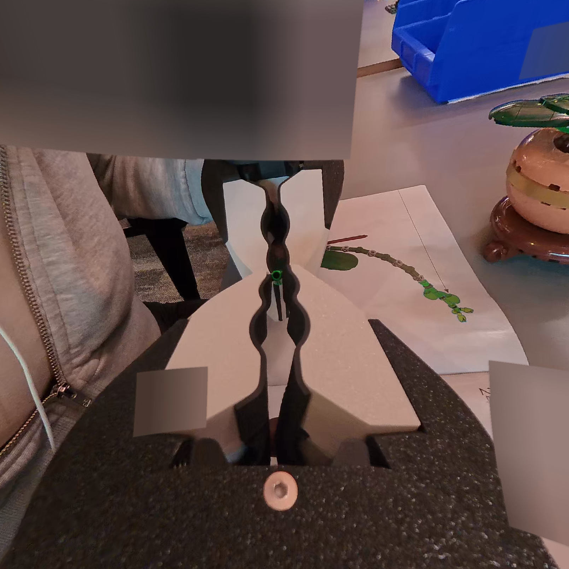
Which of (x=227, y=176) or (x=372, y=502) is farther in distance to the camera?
(x=227, y=176)

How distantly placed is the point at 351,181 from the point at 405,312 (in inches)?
7.29

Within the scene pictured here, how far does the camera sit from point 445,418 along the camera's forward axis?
2.53 inches

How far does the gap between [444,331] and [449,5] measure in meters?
0.56

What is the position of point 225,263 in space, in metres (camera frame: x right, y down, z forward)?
(-0.292, -0.100, 1.384)

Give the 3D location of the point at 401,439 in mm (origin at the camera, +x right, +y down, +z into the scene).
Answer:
(25, 33, 60)

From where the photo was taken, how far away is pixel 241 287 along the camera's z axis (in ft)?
0.36

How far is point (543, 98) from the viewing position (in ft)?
0.46

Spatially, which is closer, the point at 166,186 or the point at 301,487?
the point at 301,487

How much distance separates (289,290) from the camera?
12.5 cm

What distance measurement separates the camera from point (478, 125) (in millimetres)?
342

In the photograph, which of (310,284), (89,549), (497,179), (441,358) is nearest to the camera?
(89,549)

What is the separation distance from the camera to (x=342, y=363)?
0.08 meters

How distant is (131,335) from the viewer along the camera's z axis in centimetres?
27.5

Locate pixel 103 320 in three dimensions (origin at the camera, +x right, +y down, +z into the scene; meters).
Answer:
(-0.138, 0.027, 0.214)

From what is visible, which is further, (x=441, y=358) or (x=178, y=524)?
(x=441, y=358)

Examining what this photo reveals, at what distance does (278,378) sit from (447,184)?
0.25m

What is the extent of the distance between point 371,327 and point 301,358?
0.088ft

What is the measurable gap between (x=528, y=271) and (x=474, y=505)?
206mm

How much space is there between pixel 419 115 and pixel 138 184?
373 millimetres

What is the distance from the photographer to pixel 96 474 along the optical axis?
5.4 cm

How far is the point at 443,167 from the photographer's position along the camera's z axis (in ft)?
0.99

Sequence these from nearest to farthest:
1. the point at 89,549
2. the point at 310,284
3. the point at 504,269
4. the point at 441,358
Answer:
the point at 89,549 < the point at 310,284 < the point at 441,358 < the point at 504,269
